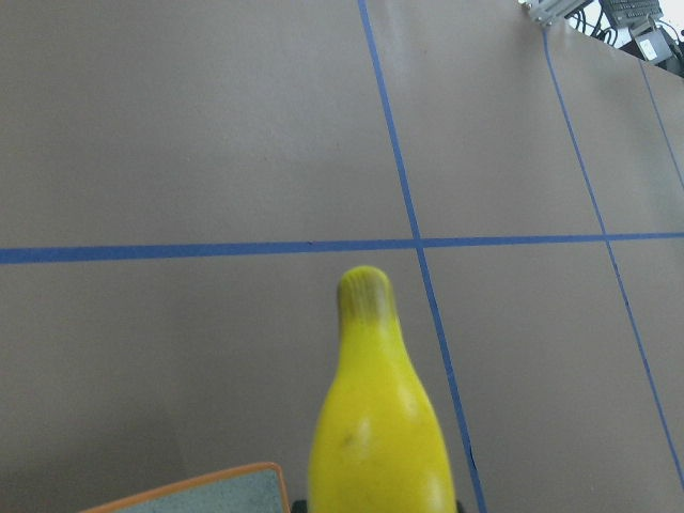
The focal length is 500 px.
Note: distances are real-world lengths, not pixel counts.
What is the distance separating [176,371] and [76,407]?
66mm

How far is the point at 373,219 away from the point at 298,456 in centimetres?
23.6

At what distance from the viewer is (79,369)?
1.051ft

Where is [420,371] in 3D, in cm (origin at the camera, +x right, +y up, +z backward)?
(7.5, -10.9, -47.7)

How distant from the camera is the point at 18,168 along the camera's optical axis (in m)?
0.34

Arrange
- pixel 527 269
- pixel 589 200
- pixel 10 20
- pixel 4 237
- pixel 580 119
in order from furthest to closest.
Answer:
pixel 580 119 > pixel 589 200 > pixel 527 269 > pixel 10 20 > pixel 4 237

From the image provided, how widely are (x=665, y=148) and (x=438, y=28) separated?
642 millimetres

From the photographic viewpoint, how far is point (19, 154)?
338 mm

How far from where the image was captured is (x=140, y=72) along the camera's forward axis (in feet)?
1.34

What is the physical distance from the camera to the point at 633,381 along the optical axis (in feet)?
2.24

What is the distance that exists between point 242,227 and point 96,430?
0.18m

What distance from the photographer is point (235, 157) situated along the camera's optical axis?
0.43 m

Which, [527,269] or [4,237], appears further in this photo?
[527,269]

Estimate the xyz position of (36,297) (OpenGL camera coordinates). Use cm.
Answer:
(-19.7, -2.5, -31.9)

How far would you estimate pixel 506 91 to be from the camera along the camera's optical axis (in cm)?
72.4

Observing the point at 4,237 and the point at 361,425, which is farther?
the point at 4,237

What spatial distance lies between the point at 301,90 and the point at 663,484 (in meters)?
0.67

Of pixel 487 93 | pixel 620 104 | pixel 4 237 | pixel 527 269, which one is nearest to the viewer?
pixel 4 237

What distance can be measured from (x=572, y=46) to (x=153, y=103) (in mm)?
805

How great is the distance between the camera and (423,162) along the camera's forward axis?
22.59 inches

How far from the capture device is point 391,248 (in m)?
0.51

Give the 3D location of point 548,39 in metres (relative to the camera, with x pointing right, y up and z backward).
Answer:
(0.356, 0.378, -0.852)

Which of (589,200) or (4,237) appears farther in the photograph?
(589,200)
